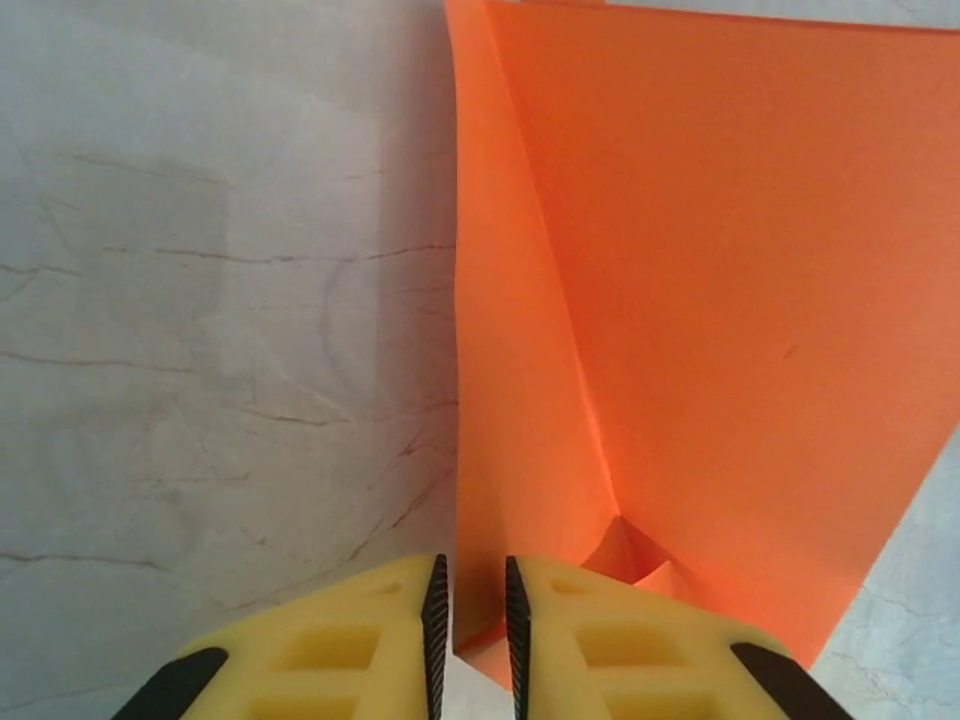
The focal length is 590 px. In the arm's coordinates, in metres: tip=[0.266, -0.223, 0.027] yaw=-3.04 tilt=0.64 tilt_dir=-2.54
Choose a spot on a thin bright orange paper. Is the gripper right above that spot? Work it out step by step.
Thin bright orange paper: pixel (708, 251)
Going straight down, the gripper lands at: (463, 574)
Gap right in the picture ≈ 0.036 m
Gap up in the picture ≈ 0.052 m
Picture right, in the arm's axes = (cos(yaw), sin(yaw)) = (cos(-3.04), sin(-3.04)) = (-0.995, -0.101)
Picture up, in the arm's axes = (-sin(yaw), cos(yaw)) = (0.101, -0.995)
Move = gap right × picture right + gap up × picture up = 0.036 × (-0.995, -0.101) + 0.052 × (0.101, -0.995) = (-0.031, -0.055) m
Goal = tip + move = (0.266, -0.223) + (-0.031, -0.055) = (0.235, -0.278) m
Length of the move = √((-0.031)² + (-0.055)²) = 0.063 m
Lined up (within 0.02 m)? 0.063 ≥ 0.02, so no
